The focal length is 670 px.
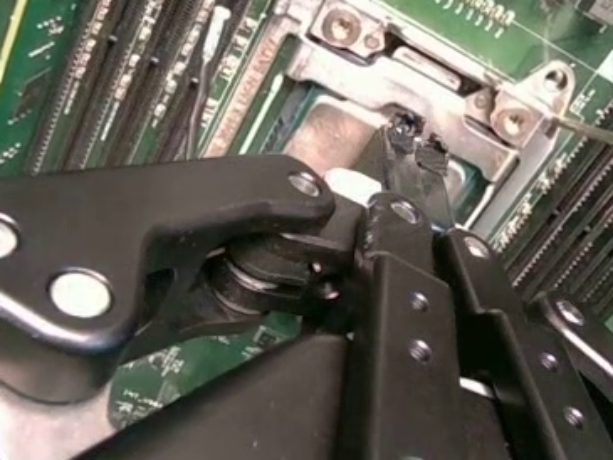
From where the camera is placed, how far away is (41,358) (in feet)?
0.219

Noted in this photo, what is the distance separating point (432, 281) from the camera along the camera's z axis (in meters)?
0.101

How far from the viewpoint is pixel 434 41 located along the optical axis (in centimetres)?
14.8

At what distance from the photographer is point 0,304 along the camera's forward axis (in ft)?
0.216

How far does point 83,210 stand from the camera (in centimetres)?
8.2

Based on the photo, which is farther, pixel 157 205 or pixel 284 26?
pixel 284 26

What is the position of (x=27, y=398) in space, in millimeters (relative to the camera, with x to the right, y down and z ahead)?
(-28, 17, 70)

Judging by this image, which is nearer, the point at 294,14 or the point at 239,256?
the point at 239,256

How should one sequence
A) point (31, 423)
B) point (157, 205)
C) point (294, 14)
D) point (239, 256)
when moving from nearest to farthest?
point (31, 423) < point (157, 205) < point (239, 256) < point (294, 14)

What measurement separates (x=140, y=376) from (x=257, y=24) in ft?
0.377

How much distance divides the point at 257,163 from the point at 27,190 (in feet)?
0.135

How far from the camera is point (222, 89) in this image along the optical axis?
160 mm

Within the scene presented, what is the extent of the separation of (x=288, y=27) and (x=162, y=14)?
0.094ft

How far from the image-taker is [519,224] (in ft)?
0.564

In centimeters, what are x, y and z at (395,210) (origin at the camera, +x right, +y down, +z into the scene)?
(1.7, -0.4, 12.3)

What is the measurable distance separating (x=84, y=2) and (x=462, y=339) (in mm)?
108

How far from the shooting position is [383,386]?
0.074 meters

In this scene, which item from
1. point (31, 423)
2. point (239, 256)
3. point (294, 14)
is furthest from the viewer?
point (294, 14)

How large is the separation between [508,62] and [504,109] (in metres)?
0.011

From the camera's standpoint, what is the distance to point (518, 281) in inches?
7.08

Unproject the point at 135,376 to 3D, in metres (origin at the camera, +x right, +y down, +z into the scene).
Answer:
(-0.052, 0.045, 0.209)

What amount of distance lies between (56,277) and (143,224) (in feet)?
0.053

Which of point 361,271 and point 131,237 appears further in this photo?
point 361,271
